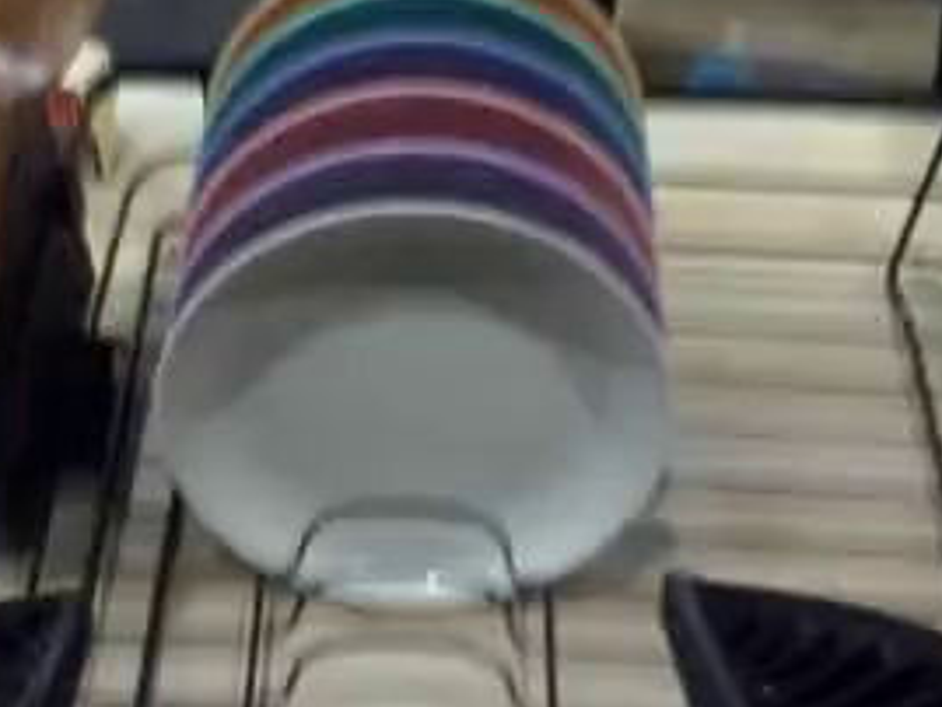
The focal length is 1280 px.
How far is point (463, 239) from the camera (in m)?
0.403
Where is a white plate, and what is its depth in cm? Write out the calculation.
Pixel: (407, 428)
Opposite edges: (150, 420), (664, 383)
Span in the image = √((664 - 150)² + (420 - 383)²) = 515 px
True span ≈ 17.4 cm
Depth = focal length × true span / span in the image = 1280 × 17.4 / 515 = 43.2 cm
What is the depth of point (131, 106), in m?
0.657
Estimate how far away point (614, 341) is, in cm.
42.1
